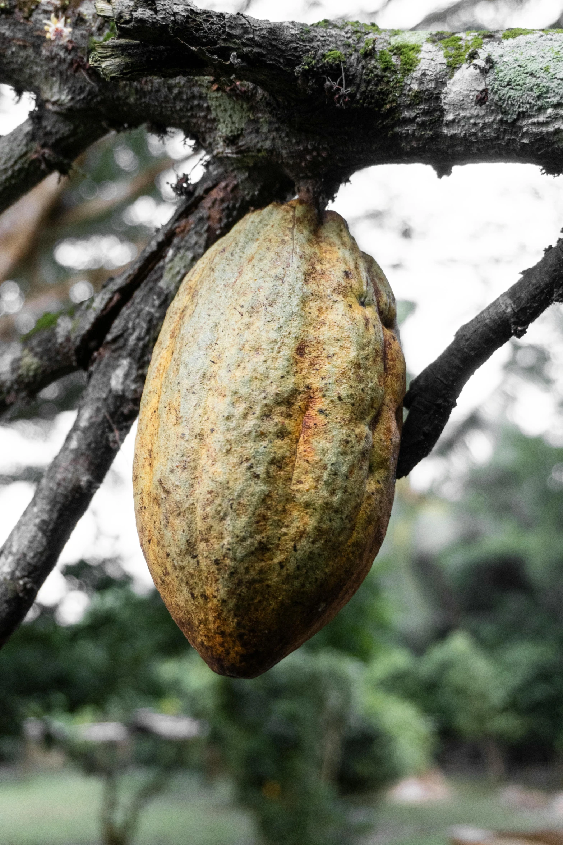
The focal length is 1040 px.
1. i need the depth for the cacao pod at (268,437)
[A] 25.5 in
[B] 44.2 in
[C] 76.8 in
[D] 14.7 in
D
2. For this image, determine the depth of the surface at (521,103).
[A] 9.4 in
[B] 15.5 in
B
3. Please give distance of the surface at (260,451) from the surface at (521,103).
[A] 9.9 in
[B] 4.3 in
[C] 6.5 in
C
4. What's the range from the camera to the surface at (315,251)?
[A] 16.2 in
[B] 34.0 in
A
5. What is the distance between the camera and the surface at (260,451)?
[A] 14.6 in
[B] 26.5 in
A
6. Please tell me the depth of the surface at (492,121) as seen from the camera.
[A] 54.1 in
[B] 35.8 in
[C] 15.7 in
[D] 23.8 in
C
7. What is the true 3D distance from the cacao pod at (268,437) to the surface at (492,121)?
[A] 3.5 in
[B] 6.0 in
[C] 2.1 in
B
